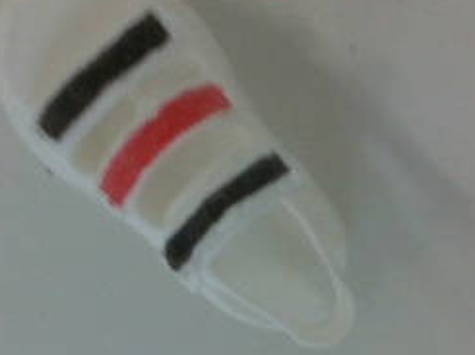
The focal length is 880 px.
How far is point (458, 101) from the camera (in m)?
0.265
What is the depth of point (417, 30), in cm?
25.4
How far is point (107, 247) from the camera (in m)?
0.263
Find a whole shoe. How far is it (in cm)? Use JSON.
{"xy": [165, 169], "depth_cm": 22.1}
